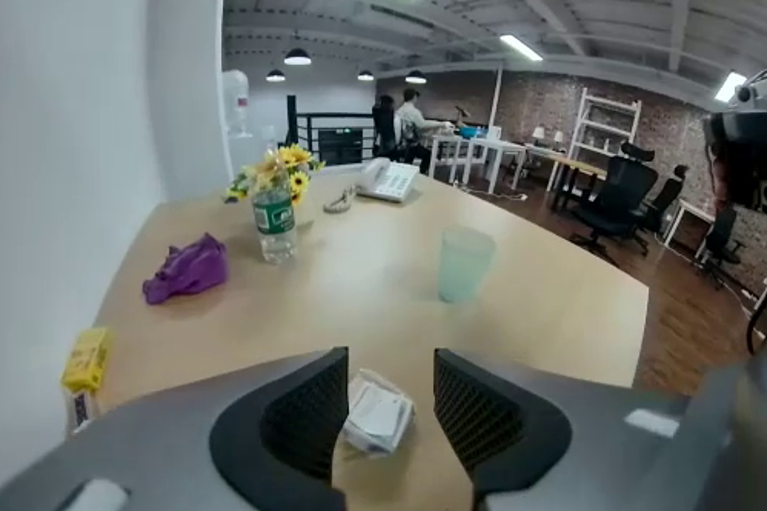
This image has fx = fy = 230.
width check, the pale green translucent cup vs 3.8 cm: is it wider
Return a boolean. True
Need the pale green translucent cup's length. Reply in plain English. About 10.8 cm.
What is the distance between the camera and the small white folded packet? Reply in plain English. Its depth is about 17.2 cm.
